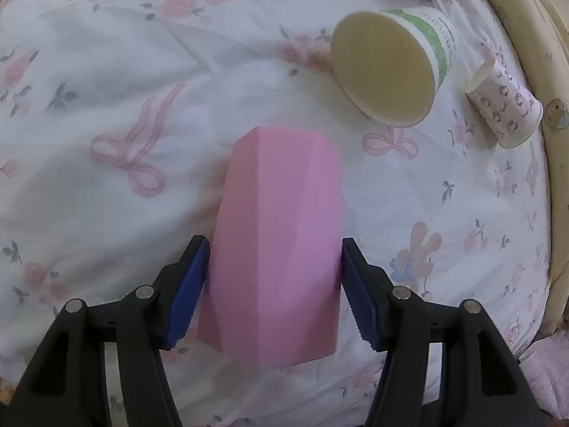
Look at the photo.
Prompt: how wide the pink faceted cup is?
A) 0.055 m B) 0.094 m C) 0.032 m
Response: A

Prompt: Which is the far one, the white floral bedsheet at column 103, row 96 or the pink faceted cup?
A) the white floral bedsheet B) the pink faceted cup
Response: A

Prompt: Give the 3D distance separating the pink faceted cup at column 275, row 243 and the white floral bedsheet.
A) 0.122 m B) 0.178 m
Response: A

